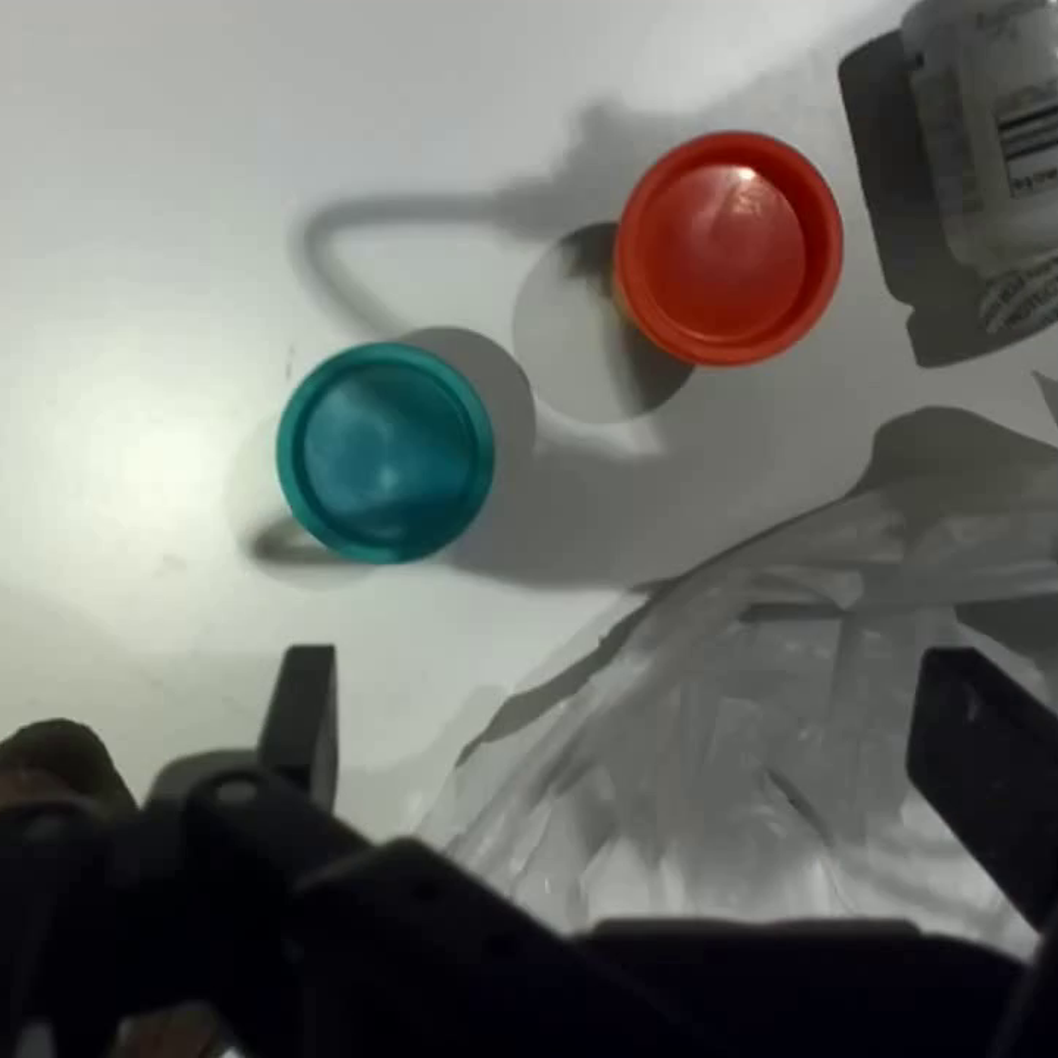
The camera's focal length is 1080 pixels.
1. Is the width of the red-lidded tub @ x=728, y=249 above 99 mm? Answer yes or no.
No.
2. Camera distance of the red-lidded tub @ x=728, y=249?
248 mm.
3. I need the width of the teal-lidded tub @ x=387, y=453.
51 mm or so.
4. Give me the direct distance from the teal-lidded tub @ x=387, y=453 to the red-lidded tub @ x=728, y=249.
I get 92 mm.
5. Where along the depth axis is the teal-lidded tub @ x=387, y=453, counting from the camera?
Maybe 252 mm.
